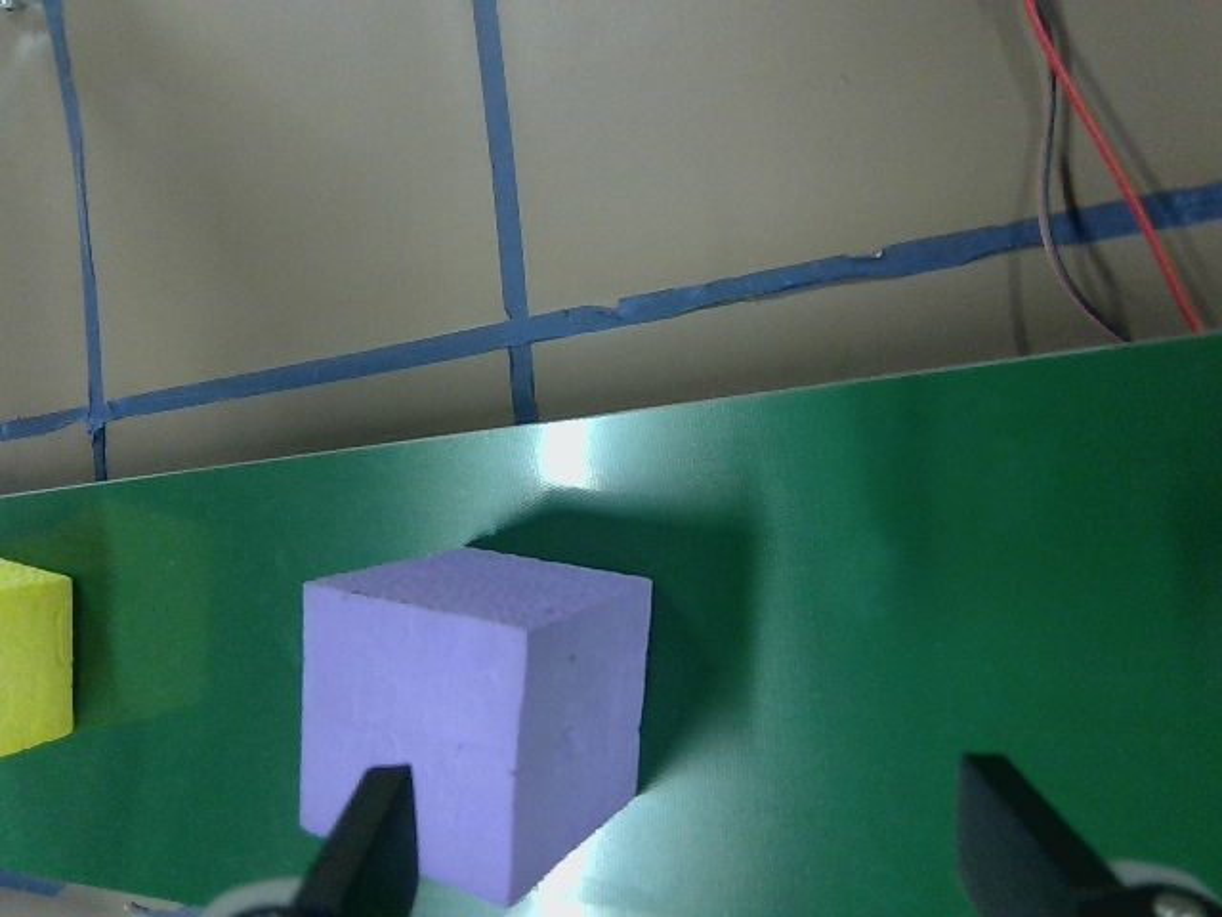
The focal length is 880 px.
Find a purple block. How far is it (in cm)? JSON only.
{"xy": [478, 717], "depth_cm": 19.0}
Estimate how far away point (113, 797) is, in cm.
32.3
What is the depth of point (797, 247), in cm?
28.3
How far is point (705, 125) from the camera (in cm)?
29.6
